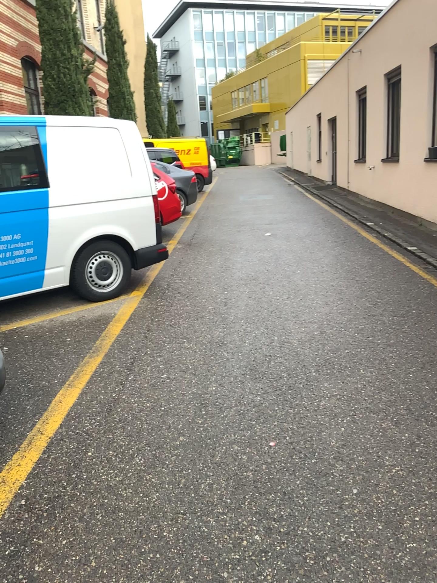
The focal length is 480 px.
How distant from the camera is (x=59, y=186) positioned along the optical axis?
4.67 metres

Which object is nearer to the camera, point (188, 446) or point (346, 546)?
point (346, 546)

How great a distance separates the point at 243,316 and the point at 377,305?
1332mm

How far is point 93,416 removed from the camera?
2.89 meters

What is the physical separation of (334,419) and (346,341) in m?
1.19

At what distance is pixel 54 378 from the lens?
11.3ft

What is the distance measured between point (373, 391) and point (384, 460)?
28.1 inches

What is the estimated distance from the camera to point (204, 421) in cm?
282

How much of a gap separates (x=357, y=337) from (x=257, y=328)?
84 cm

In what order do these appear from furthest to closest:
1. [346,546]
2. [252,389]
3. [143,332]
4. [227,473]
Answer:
[143,332], [252,389], [227,473], [346,546]

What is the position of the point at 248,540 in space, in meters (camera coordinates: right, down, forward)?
(0.12, 1.02, 1.95)

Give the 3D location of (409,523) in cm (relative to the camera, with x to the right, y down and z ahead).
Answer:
(79, 98, 200)

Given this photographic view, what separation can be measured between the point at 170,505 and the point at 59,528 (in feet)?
1.56

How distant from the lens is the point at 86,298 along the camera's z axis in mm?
4984

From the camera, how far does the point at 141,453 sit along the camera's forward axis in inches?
99.6

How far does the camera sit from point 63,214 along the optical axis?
186 inches

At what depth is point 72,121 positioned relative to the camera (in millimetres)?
4855

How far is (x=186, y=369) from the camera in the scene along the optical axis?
11.5 feet

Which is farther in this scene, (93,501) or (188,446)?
(188,446)

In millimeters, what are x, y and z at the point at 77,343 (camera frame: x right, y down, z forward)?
(-1167, 489, 4035)

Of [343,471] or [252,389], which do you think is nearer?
[343,471]

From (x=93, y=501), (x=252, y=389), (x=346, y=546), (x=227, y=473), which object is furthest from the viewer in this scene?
(x=252, y=389)

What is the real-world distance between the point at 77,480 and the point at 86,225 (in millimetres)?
3086
